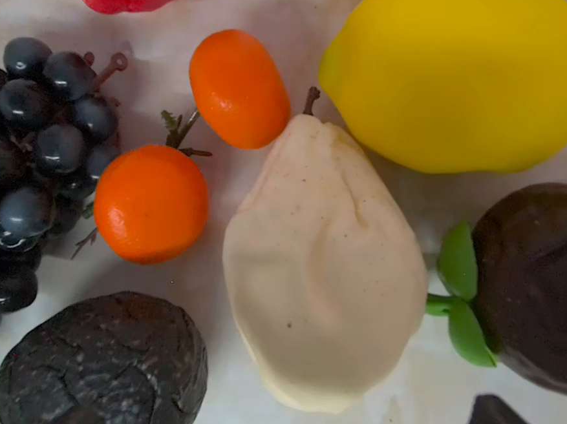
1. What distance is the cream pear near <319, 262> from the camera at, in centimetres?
Looks like 12.0 cm.
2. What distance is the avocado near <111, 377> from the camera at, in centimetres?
Looks like 13.0 cm.
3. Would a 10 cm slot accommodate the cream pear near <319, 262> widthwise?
yes
